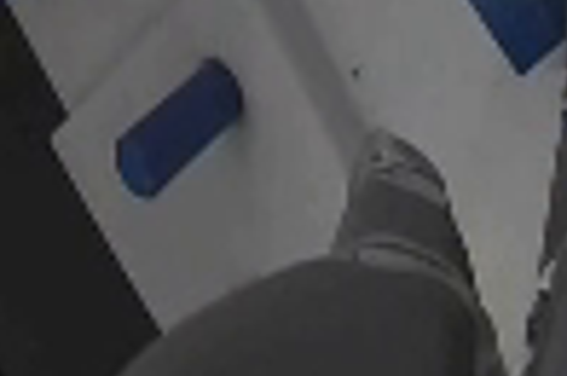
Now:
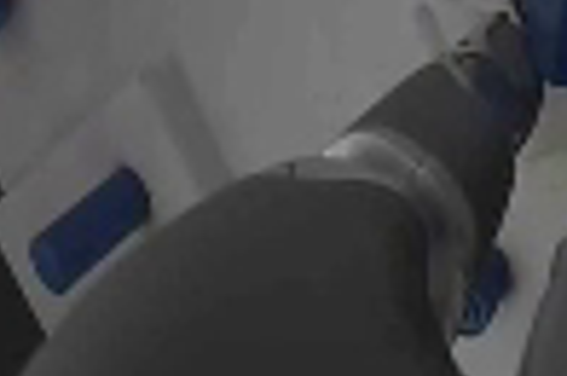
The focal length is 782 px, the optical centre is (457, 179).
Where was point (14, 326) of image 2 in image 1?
[83, 254]
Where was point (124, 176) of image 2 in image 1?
[212, 70]
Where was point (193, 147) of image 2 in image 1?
[291, 32]
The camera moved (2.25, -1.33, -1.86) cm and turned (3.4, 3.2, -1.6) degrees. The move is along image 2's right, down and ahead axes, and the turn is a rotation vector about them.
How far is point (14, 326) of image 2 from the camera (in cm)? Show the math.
In image 1: (83, 254)
Lens distortion: too large to triangulate
Estimated depth ≈ 36.8 cm
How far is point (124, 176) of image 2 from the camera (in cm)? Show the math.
In image 1: (212, 70)
Lens distortion: too large to triangulate
Estimated depth ≈ 22.4 cm
